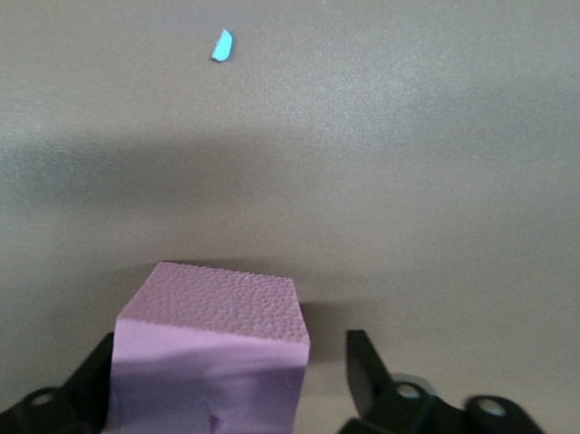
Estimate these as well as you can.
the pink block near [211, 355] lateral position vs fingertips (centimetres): left 0.5
